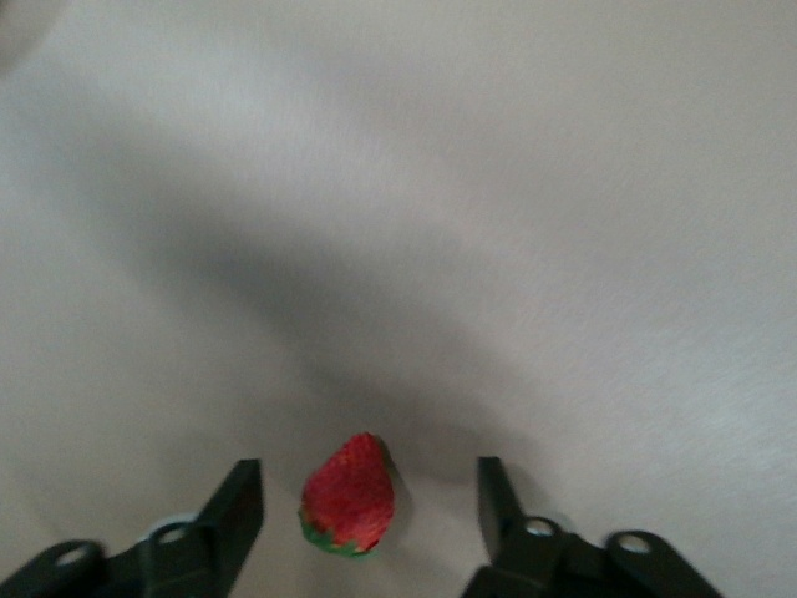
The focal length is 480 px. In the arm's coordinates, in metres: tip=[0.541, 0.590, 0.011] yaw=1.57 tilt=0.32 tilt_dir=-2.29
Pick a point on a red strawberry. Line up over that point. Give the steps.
Red strawberry: at (346, 497)
Where the gripper would land: (369, 476)
Gap right in the picture ≈ -0.003 m
Gap up in the picture ≈ -0.003 m
Picture right, in the arm's axes = (cos(yaw), sin(yaw)) = (cos(1.57), sin(1.57)) = (0.001, 1.000)
Picture up, in the arm's axes = (-sin(yaw), cos(yaw)) = (-1.000, 0.001)
Move = gap right * picture right + gap up * picture up = -0.003 * (0.001, 1.000) + (-0.003) * (-1.000, 0.001) = (0.003, -0.003) m
New position = tip + move = (0.541, 0.590) + (0.003, -0.003) = (0.544, 0.587) m
Distance to move = sqrt(0.003^2 + (-0.003)^2) = 0.004 m
Lined up already (within 0.02 m)? 0.004 < 0.02, so yes
